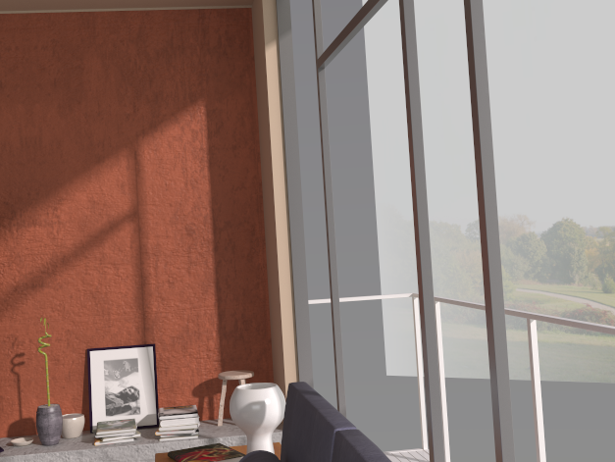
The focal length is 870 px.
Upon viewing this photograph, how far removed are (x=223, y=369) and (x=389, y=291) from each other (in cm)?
1789

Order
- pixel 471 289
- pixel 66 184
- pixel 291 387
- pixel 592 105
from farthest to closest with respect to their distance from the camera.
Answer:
1. pixel 471 289
2. pixel 592 105
3. pixel 66 184
4. pixel 291 387

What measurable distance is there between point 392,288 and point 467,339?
94.7 inches

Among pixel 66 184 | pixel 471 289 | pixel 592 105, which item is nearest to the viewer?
pixel 66 184

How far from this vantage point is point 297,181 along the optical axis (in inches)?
218

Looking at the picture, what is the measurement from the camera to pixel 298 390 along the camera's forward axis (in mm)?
3009

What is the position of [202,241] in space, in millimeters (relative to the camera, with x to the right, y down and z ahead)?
(-733, 75, 6041)

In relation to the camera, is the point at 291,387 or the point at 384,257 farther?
the point at 384,257

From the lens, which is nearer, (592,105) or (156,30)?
(156,30)

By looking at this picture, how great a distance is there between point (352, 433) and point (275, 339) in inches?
142

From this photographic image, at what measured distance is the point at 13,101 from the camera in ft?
19.2

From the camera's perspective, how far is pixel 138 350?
593cm

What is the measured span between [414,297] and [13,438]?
2.81 metres

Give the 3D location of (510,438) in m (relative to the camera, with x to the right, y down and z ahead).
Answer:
(0.55, 0.56, 2.41)

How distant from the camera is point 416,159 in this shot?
2.90 m

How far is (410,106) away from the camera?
2898 millimetres

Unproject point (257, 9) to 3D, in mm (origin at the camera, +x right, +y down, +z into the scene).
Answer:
(-338, -1497, 5821)

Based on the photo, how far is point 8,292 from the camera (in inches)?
229

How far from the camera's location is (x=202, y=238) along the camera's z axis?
6041mm

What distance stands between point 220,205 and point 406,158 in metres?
17.7

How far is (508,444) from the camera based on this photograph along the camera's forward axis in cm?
241

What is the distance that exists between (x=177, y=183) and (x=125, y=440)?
1.75 m
